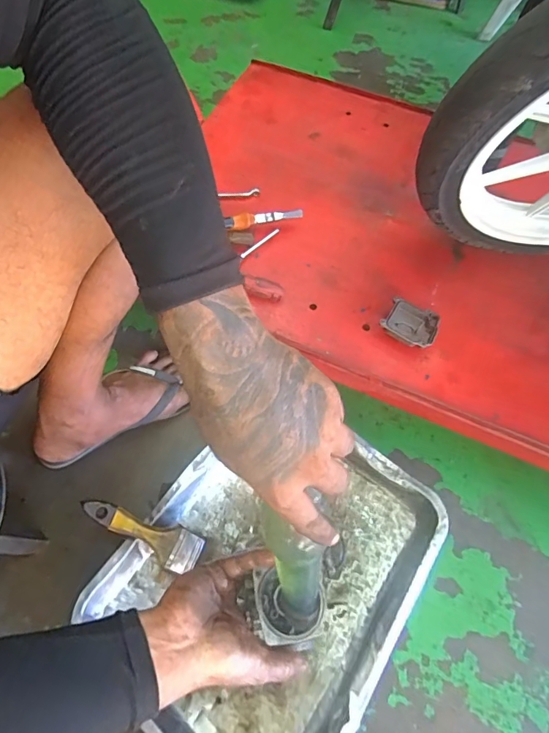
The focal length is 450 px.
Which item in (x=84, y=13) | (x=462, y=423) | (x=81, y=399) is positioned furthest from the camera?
(x=462, y=423)

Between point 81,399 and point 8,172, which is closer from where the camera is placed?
point 8,172

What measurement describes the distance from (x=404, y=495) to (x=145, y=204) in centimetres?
53.2

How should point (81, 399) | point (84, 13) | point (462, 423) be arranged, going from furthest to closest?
point (462, 423) > point (81, 399) > point (84, 13)

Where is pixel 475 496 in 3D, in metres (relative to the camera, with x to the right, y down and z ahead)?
(0.269, 0.163, 0.690)

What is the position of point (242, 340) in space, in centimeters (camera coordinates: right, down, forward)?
(-2.1, -1.9, 26.3)

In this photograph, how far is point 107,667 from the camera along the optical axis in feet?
1.110

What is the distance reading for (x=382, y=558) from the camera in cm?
63.5

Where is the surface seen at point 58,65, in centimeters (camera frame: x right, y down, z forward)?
(-11.9, -16.6, 20.9)

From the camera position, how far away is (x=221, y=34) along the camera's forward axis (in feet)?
3.878

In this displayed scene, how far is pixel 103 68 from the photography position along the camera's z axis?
205 mm

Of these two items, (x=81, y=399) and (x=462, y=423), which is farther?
(x=462, y=423)

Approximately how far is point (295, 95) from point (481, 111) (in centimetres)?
51.5

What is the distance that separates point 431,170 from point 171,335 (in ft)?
1.291

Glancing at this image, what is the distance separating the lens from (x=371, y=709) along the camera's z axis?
1.893ft

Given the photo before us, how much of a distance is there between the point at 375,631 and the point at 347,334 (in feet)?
1.089

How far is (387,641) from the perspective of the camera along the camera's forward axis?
564 mm

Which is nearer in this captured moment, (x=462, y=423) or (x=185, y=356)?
(x=185, y=356)

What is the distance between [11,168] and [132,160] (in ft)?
0.444

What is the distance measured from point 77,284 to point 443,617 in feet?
1.903

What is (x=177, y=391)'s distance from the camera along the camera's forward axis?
0.642m

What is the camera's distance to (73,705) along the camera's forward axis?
31.9 cm

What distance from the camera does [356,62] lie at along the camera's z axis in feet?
3.666
